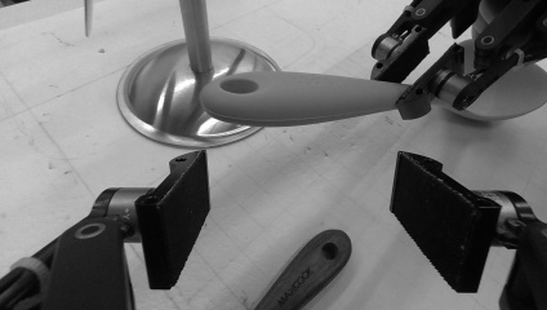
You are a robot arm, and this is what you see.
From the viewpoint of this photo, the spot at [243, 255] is 170 millimeters away.
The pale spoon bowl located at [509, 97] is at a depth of 238 millimeters.
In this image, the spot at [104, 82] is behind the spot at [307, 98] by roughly 119 millimeters.
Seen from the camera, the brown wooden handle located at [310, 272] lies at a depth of 155 millimeters.
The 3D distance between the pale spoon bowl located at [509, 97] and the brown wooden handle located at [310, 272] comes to 231 millimeters.
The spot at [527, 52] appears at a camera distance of 137 millimeters.
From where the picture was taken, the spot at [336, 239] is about 168 millimeters away.
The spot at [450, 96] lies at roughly 140 millimeters from the camera.
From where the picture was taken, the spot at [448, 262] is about 70 millimeters away.
